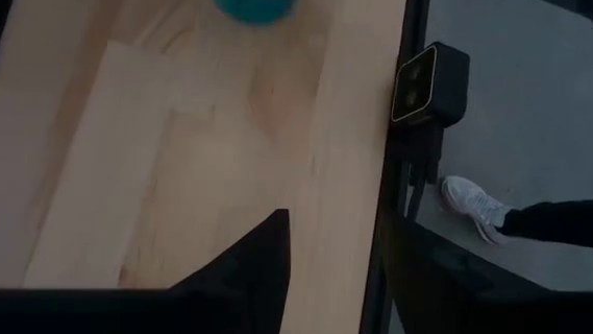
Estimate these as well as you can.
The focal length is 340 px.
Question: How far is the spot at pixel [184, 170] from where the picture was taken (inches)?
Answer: 8.5 inches.

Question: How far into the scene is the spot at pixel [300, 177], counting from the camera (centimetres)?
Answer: Maybe 23.0 centimetres.

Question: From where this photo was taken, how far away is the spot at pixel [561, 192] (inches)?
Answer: I'd estimate 51.1 inches.

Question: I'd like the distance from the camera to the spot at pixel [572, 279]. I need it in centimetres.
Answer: It's 122.1 centimetres away.

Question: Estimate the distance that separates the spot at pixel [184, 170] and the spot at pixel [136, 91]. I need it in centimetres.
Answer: Looks like 5.9 centimetres.

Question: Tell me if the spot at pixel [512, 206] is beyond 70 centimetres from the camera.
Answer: yes

